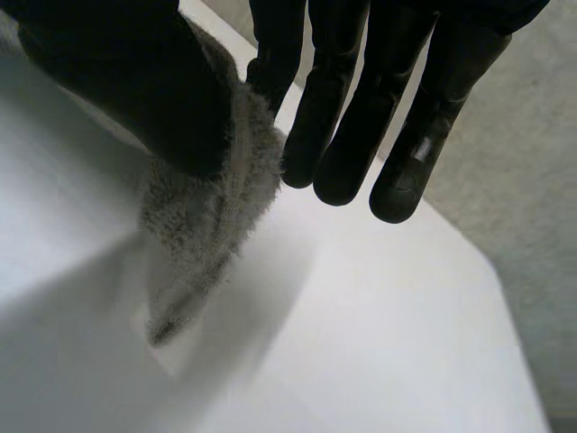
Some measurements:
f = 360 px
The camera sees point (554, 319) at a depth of 26.2 inches.
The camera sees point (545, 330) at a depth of 26.7 inches.
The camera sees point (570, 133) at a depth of 21.8 inches.
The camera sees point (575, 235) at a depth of 23.7 inches.
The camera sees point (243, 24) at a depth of 26.3 inches.
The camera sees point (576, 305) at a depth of 25.3 inches.
